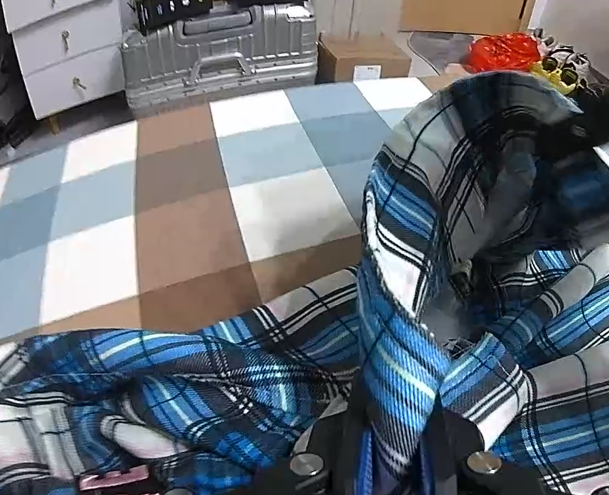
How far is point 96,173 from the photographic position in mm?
211

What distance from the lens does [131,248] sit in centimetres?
17.4

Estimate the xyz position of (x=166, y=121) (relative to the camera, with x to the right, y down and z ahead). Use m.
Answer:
(-0.086, -0.076, 0.241)

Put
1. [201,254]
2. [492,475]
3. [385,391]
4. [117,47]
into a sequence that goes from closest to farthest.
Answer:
[492,475] < [385,391] < [201,254] < [117,47]

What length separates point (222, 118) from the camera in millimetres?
240

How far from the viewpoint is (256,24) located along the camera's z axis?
0.855m

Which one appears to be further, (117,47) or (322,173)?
(117,47)

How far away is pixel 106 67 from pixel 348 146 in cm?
106.3

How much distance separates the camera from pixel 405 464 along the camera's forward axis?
0.087 m

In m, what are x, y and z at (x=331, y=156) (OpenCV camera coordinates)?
(0.013, -0.046, 0.212)

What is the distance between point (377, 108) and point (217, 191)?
114 mm

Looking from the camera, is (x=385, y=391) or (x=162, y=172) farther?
(x=162, y=172)

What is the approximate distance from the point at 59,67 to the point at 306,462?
48.61 inches

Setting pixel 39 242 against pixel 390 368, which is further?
pixel 39 242

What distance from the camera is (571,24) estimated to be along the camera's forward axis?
1.532 m

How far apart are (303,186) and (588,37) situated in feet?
6.635

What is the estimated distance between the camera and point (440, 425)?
0.087 m

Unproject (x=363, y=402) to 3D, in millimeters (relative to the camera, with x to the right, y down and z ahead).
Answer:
(13, 37, 97)

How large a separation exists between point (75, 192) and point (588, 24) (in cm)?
210.6

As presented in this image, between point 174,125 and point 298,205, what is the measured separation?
105 mm

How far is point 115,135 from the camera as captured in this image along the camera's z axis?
0.235m

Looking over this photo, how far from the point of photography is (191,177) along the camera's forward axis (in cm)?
20.2

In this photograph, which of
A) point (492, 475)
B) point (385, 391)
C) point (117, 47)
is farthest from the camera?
point (117, 47)
